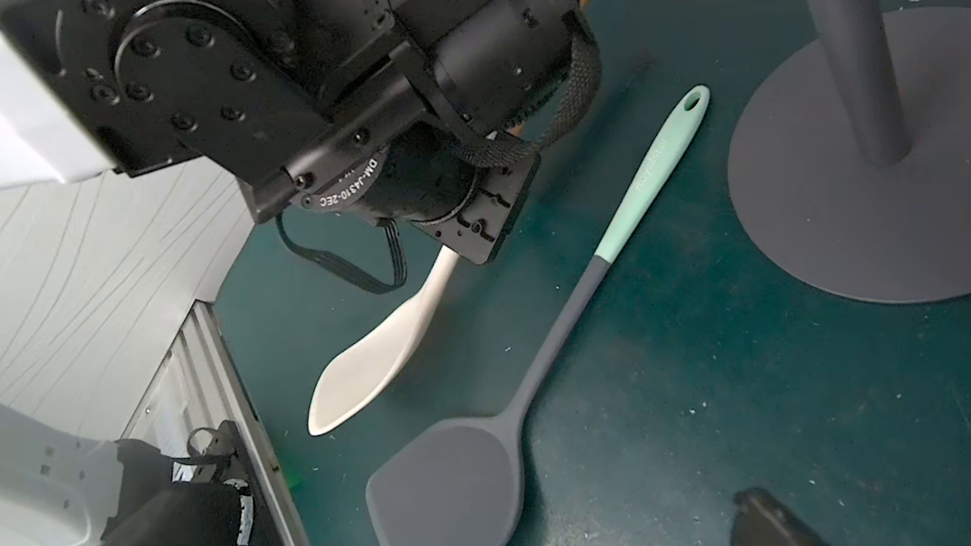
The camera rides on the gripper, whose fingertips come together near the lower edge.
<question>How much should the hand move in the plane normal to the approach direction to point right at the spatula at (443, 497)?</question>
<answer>Left by 0.8 cm; down by 20.5 cm.</answer>
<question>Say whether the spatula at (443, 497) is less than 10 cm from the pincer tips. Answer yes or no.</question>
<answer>No.</answer>
